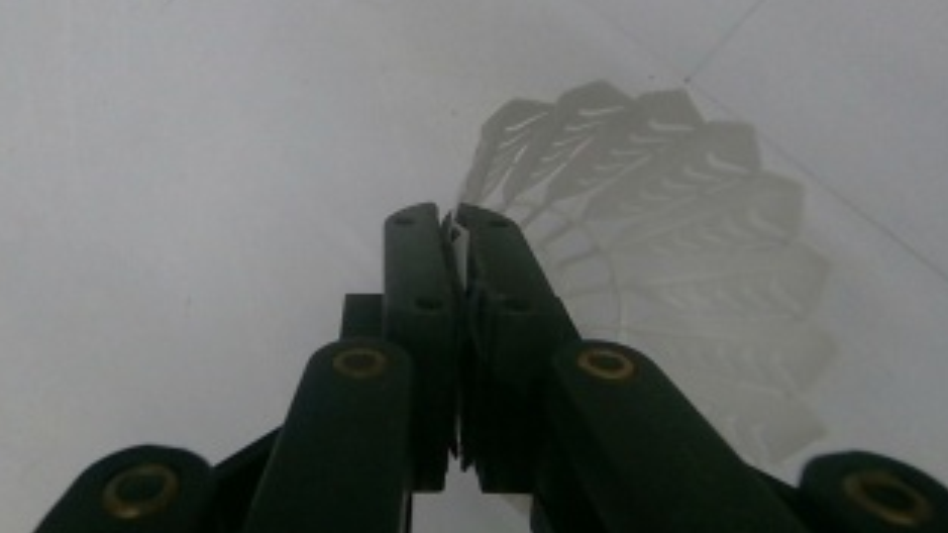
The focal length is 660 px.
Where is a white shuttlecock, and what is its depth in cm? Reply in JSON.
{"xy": [631, 186], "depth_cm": 15.1}
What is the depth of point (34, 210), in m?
0.18
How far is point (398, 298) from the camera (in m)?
0.09
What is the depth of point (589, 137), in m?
0.16
